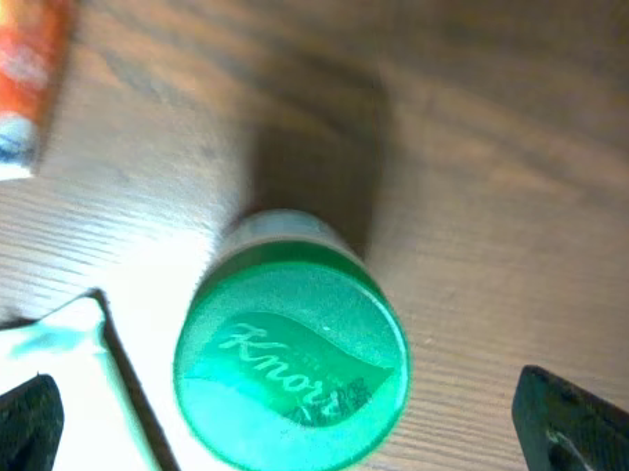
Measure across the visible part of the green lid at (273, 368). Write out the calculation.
Real size ≈ 6.3 cm
Opposite edges: (184, 413), (392, 310)
Size in the image = √((392 - 184)² + (413 - 310)²) = 232 px
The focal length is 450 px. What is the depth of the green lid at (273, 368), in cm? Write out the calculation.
Depth = focal length × real size / size in the image = 450 × 6.3 / 232 = 12.2 cm
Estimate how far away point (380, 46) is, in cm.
18.3
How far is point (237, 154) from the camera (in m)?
0.191
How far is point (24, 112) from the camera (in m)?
0.162
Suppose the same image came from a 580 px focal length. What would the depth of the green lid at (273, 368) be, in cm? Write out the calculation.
Depth = focal length × real size / size in the image = 580 × 6.3 / 232 = 15.8 cm
